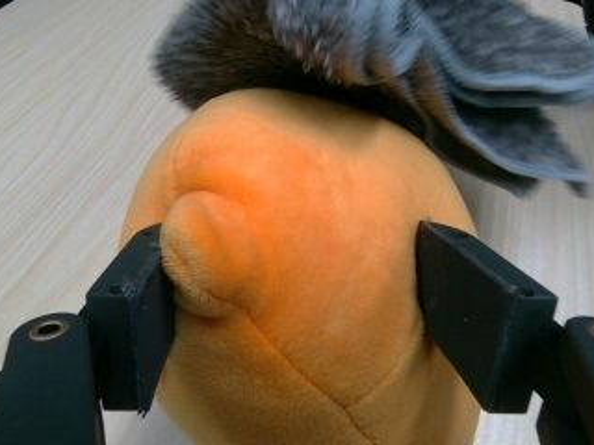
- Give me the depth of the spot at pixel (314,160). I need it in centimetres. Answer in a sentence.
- The spot at pixel (314,160) sits 8.7 centimetres from the camera.
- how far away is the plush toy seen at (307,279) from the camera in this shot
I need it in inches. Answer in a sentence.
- The plush toy seen at (307,279) sits 3.2 inches from the camera.
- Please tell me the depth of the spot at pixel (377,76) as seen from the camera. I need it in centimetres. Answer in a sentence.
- The z-distance from the camera to the spot at pixel (377,76) is 11.0 centimetres.
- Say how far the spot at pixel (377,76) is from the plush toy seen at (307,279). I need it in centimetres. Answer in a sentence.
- In the real scene, the spot at pixel (377,76) and the plush toy seen at (307,279) are separated by 6.1 centimetres, point to point.
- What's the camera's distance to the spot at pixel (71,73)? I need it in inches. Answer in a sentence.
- The spot at pixel (71,73) sits 13.4 inches from the camera.
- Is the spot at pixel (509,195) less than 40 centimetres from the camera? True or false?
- True.
